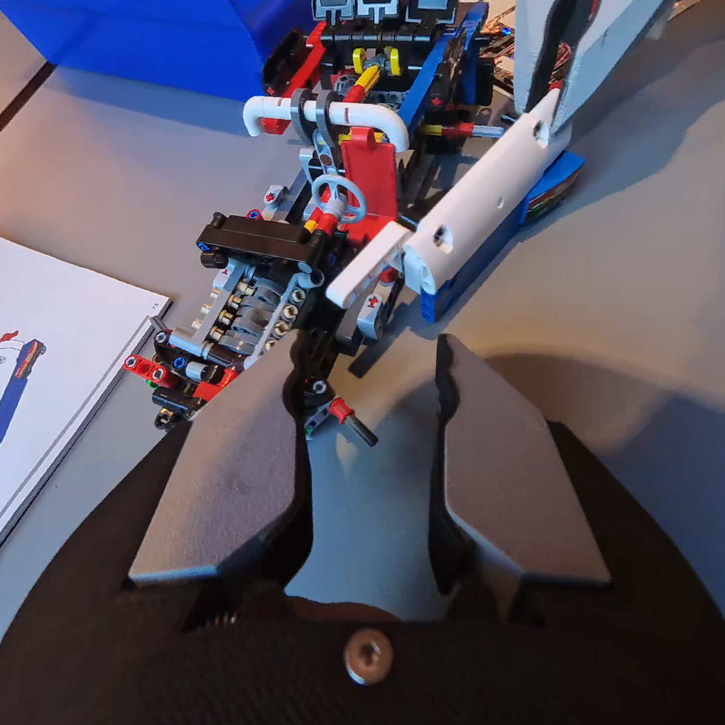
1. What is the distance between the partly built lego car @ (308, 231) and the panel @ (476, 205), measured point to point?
Taking depth into account, the partly built lego car @ (308, 231) and the panel @ (476, 205) are 65 mm apart.
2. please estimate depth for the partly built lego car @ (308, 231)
The camera sees the partly built lego car @ (308, 231) at a depth of 160 mm.
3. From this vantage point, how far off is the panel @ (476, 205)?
The range from the camera to the panel @ (476, 205) is 156 mm.
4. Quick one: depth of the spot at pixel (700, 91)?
From where the picture was taken, the spot at pixel (700, 91) is about 216 mm away.
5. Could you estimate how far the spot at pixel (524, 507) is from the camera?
The range from the camera to the spot at pixel (524, 507) is 72 mm.
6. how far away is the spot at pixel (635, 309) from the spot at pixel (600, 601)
A string stretched from the spot at pixel (600, 601) to the spot at pixel (635, 309) would measure 150 mm.
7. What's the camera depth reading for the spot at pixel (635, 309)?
The z-distance from the camera to the spot at pixel (635, 309) is 170 mm.
